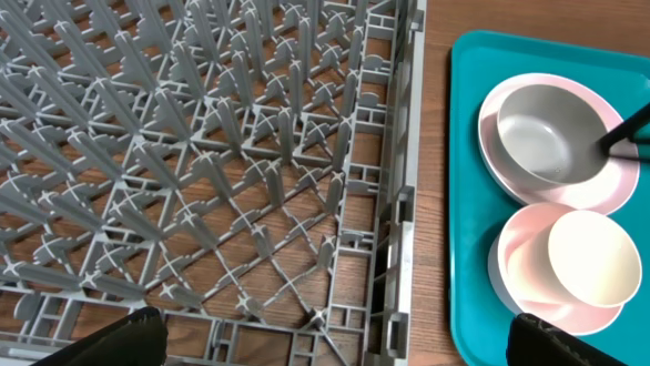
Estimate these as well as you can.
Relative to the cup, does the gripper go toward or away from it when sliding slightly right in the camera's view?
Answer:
toward
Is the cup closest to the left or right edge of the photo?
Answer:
right
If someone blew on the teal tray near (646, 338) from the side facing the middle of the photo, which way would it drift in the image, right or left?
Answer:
right
